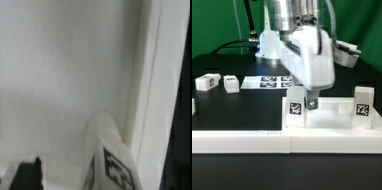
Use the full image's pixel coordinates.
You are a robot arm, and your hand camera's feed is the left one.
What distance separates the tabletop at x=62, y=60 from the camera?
It's roughly 14.2 centimetres from the lens.
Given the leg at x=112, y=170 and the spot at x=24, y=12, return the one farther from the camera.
The spot at x=24, y=12 is the more distant one.
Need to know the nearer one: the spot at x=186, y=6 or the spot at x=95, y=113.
Looks like the spot at x=186, y=6.
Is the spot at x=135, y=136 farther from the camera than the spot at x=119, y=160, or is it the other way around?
The farther one is the spot at x=135, y=136.
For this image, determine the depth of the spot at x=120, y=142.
Maybe 12.3 centimetres.
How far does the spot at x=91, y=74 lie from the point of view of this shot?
The depth is 14.4 centimetres.
